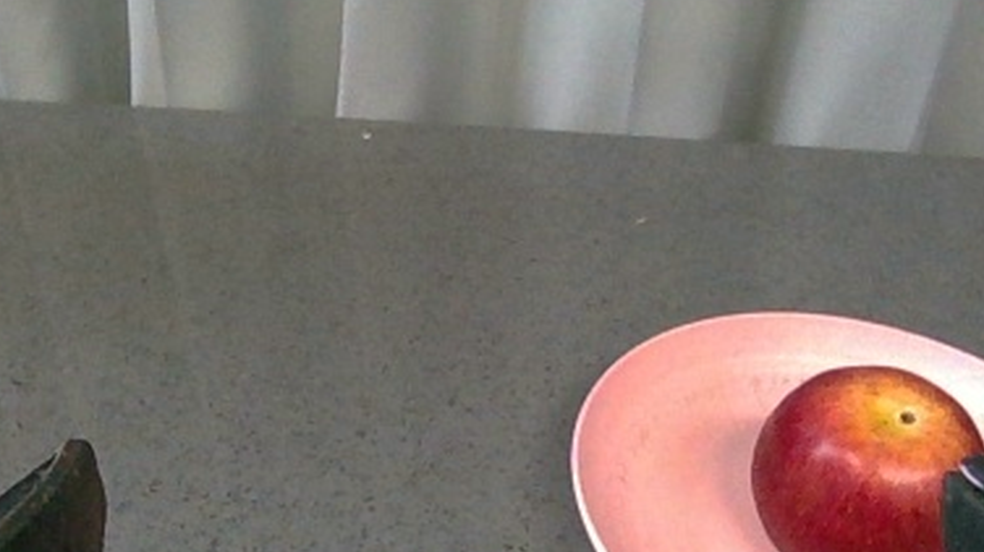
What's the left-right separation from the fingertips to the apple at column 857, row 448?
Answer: 14 cm right
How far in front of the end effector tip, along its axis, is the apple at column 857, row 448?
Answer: 20 cm
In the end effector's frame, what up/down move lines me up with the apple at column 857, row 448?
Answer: 16 cm down
